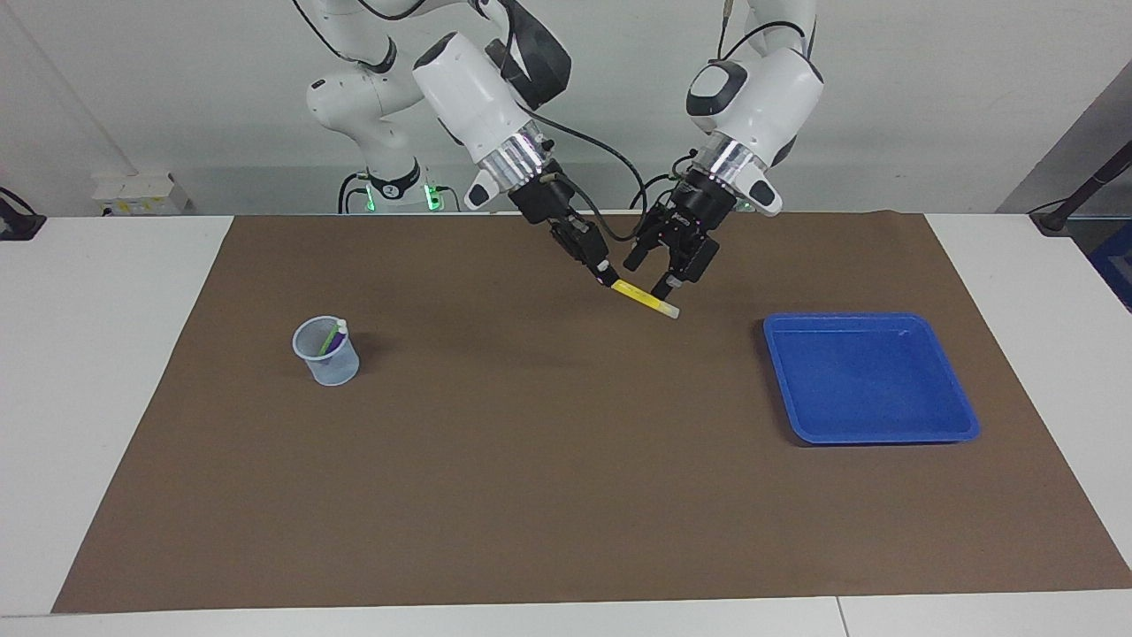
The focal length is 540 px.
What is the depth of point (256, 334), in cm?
103.5
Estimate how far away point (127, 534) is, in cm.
82.4
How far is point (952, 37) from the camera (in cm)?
160.3
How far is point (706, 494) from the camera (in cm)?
87.8
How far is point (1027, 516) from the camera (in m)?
0.869
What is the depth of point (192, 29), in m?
1.481
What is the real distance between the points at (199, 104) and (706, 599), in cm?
191.1
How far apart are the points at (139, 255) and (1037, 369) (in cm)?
181.4
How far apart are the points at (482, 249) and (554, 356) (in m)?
0.314
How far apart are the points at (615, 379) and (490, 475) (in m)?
0.282
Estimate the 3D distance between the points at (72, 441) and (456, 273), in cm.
70.3
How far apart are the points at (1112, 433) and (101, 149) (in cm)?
269.5
